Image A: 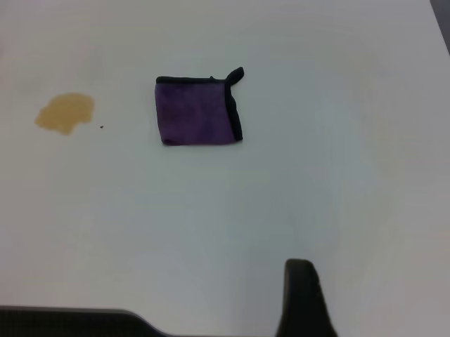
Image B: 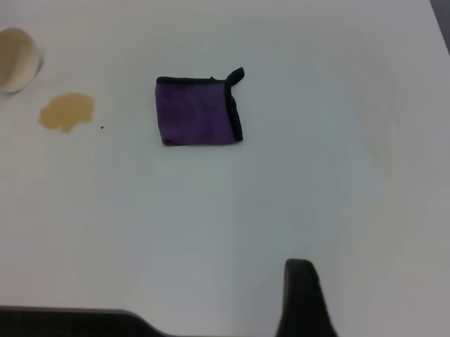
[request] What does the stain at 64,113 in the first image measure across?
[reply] approx. 2.8 inches
